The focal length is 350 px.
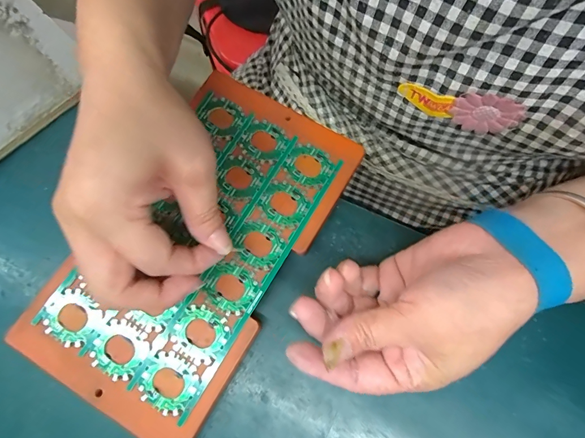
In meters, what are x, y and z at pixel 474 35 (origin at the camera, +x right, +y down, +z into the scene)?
(0.086, -0.086, 0.157)

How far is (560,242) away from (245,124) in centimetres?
21.8

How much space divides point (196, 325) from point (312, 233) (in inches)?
3.84

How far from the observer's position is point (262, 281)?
0.792ft

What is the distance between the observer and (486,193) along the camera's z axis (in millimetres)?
282

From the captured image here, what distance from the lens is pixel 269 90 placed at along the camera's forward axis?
38.6cm

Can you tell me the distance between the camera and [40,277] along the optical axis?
0.894 ft

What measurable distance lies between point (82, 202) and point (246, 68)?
332 mm

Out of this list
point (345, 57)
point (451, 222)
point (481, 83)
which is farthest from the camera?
point (451, 222)

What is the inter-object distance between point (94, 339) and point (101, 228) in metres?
0.111

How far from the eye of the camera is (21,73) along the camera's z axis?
12.06 inches

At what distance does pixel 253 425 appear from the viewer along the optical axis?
23.3 centimetres

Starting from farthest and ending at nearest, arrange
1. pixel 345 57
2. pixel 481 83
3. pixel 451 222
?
pixel 451 222 > pixel 345 57 > pixel 481 83

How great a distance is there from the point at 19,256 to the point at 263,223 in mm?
183

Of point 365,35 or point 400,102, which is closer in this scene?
point 365,35

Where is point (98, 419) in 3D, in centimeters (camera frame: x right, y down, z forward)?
(-12.2, 12.8, 23.8)

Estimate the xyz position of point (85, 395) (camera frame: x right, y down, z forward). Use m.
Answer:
(-0.127, 0.110, 0.233)

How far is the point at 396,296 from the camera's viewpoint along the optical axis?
0.696 feet

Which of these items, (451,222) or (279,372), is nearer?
(279,372)

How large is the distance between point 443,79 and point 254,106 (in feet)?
0.468

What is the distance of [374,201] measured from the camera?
1.088 feet

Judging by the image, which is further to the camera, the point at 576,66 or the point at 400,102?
the point at 400,102

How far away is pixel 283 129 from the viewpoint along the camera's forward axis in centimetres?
27.0
